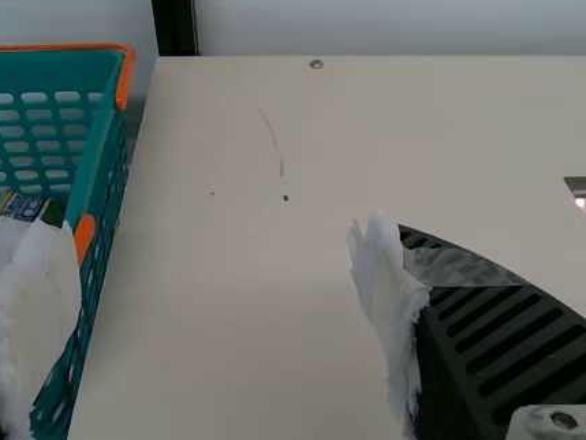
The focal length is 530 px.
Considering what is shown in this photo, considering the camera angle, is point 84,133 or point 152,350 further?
point 84,133

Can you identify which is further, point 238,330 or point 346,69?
point 346,69

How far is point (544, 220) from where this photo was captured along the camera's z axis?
425 millimetres

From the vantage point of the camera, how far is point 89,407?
0.961 feet

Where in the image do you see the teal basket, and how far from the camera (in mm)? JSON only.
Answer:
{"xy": [103, 161], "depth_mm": 360}

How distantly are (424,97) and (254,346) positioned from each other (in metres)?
0.323

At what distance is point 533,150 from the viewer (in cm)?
48.6

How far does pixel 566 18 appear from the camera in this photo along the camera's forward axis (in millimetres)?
628

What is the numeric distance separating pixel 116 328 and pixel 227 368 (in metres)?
0.077

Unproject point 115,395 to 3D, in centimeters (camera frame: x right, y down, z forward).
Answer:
(-10.3, 10.2, 30.0)

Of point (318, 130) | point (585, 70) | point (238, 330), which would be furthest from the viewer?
point (585, 70)

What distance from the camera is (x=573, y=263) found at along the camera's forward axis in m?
0.396

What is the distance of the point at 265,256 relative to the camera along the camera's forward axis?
0.380 meters

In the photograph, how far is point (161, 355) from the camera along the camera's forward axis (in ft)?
1.050

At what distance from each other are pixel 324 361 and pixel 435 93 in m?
0.325

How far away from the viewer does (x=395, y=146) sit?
18.76 inches

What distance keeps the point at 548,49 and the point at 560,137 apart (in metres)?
0.204

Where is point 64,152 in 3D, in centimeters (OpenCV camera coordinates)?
(-24.4, -7.2, 55.6)
